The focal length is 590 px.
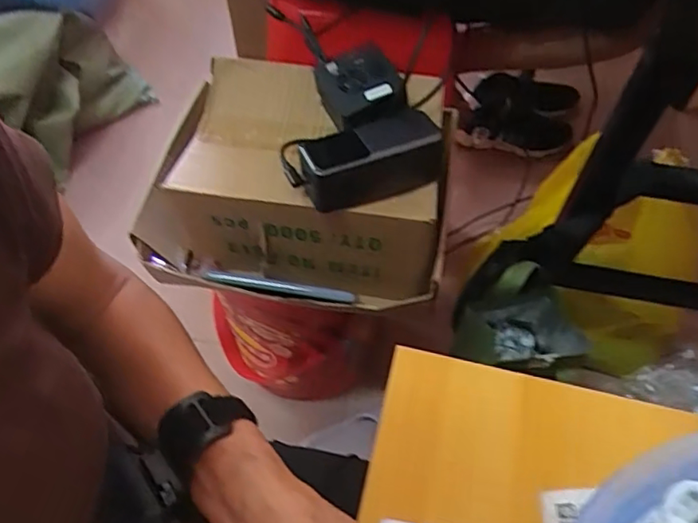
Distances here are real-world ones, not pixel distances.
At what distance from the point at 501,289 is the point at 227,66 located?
0.398 metres

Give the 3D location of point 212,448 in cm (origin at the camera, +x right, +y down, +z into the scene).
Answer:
(-7.3, 9.9, 31.6)

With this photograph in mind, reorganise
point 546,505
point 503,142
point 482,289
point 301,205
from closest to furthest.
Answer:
point 546,505 → point 301,205 → point 482,289 → point 503,142

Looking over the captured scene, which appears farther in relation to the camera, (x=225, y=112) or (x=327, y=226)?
(x=225, y=112)

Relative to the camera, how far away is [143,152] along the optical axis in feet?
4.139

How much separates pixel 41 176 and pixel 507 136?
100.7cm

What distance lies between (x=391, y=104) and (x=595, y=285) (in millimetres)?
369

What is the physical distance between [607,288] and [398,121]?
380mm

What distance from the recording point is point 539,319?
0.845 meters

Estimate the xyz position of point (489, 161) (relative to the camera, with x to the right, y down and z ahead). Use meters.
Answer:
(0.285, -0.203, 1.204)

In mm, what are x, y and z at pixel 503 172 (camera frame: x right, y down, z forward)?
(313, -180, 1199)

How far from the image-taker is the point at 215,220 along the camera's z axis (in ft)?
1.942

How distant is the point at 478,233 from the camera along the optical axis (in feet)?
3.673

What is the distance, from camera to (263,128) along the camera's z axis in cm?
61.0

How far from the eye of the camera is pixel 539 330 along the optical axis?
0.860 m

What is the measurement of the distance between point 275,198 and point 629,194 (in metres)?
0.348

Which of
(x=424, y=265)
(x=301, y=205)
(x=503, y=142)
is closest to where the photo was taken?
(x=301, y=205)

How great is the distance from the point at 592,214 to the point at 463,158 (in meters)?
0.574

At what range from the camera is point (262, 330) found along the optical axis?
0.762 metres

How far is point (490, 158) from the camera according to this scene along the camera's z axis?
3.951 ft

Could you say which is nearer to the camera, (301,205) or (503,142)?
(301,205)

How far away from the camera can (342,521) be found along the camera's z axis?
0.957ft

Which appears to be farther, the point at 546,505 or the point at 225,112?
the point at 225,112
